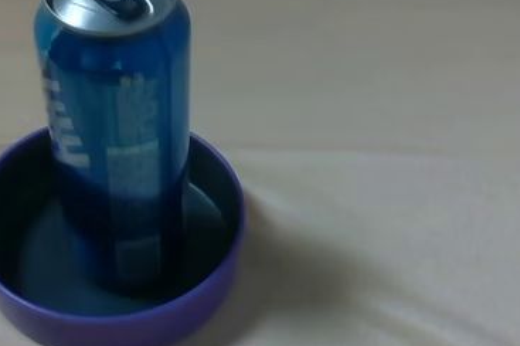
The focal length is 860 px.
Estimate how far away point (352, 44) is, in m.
0.606
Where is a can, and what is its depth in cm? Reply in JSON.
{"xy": [111, 23], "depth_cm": 34.1}
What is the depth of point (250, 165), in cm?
52.8
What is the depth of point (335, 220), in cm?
49.8
